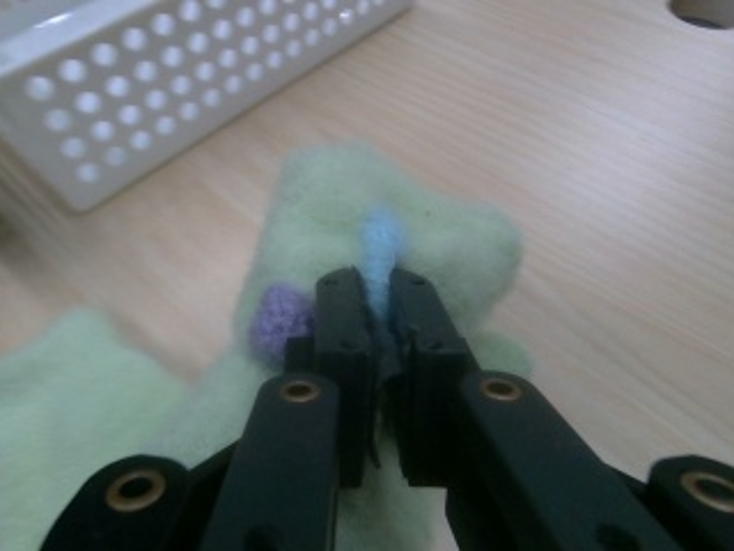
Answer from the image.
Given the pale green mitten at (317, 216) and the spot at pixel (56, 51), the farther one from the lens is the spot at pixel (56, 51).
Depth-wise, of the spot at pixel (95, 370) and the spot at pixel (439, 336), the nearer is the spot at pixel (439, 336).
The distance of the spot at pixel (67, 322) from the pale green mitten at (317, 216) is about 5.5 inches.
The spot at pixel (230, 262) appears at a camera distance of 8.8 inches.
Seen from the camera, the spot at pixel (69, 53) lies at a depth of 7.2 inches.
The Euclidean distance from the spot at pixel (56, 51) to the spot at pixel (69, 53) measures 0.2 inches.
